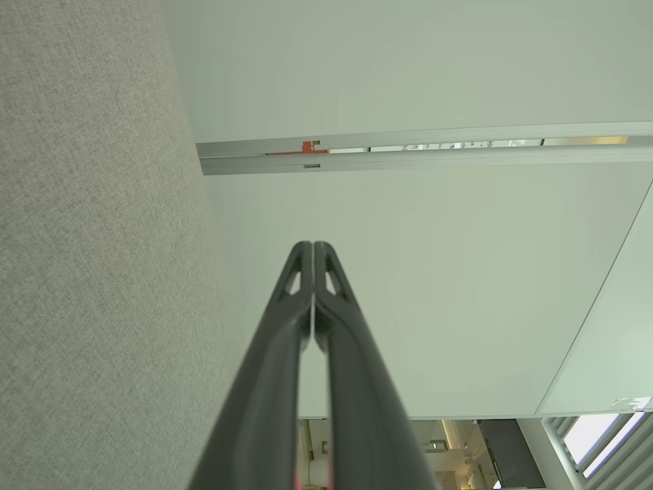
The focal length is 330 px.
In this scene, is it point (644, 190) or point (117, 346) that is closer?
point (117, 346)

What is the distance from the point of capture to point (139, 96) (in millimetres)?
248

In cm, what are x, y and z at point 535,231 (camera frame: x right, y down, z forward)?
(48.8, -3.4, 80.4)

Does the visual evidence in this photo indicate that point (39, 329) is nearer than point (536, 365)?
Yes

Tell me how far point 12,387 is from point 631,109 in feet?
3.144

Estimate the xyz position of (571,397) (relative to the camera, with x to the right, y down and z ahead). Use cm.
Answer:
(79.7, 49.7, 112.9)

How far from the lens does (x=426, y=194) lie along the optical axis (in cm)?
74.9

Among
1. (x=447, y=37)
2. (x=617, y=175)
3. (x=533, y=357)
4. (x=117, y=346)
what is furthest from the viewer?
(x=533, y=357)

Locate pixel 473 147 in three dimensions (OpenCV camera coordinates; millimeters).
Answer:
(305, -204, 701)

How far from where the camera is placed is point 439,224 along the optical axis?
0.792 metres

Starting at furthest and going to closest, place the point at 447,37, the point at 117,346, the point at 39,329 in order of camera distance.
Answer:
the point at 447,37 → the point at 117,346 → the point at 39,329

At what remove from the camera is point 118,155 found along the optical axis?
219 mm

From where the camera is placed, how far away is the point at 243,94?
62.6cm

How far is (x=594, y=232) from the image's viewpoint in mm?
808

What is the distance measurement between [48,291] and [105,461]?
12.2 centimetres

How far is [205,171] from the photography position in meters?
0.709

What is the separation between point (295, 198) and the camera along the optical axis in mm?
747

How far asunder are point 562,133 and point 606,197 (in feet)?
0.667

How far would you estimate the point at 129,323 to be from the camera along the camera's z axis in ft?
0.750

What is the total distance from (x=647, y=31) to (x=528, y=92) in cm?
21.7

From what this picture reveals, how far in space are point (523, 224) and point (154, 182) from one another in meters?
0.798

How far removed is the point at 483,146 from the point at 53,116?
28.78 inches

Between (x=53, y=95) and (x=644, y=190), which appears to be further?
(x=644, y=190)
